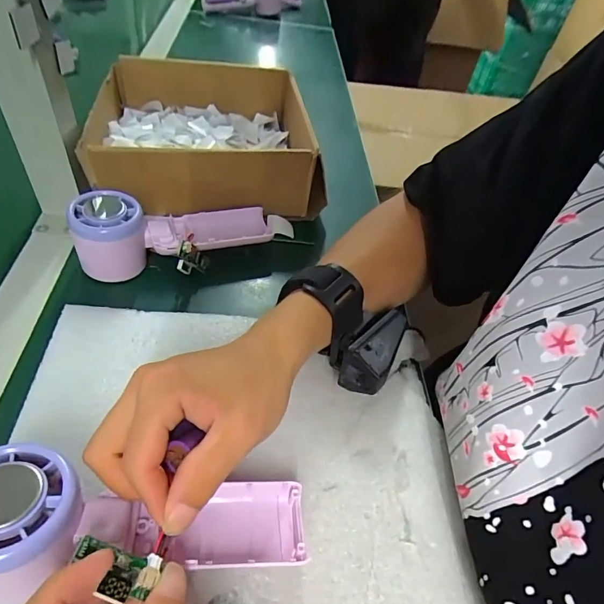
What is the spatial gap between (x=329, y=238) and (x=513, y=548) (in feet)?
2.537

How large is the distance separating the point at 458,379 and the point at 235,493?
0.471ft

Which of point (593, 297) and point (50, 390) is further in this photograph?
point (50, 390)

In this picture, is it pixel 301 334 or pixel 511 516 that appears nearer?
pixel 511 516

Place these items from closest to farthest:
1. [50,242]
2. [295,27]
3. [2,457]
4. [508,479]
[2,457] < [508,479] < [50,242] < [295,27]

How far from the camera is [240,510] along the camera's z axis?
0.216 meters

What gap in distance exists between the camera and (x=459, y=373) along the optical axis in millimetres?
247

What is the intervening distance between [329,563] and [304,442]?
0.070m

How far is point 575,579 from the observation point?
0.173m

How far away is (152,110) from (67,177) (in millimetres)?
175

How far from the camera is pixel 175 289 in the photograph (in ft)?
1.139

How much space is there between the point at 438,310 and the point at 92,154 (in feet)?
1.053

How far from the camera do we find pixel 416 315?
14.34 inches

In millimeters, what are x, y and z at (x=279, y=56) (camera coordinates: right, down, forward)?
(-48, -472, 846)

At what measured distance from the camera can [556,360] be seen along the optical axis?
200 millimetres

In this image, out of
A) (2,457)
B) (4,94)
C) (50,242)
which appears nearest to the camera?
(2,457)

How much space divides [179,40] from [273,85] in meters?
0.388

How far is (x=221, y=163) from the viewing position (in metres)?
0.376

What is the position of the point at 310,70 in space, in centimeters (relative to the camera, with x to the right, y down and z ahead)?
(1.2, -41.6, 79.0)

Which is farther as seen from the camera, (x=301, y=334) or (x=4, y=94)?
(x=4, y=94)

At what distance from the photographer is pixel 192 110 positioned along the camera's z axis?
0.505 m

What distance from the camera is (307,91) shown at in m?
0.772

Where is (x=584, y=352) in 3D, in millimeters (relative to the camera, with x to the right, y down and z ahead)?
(126, 24, 193)
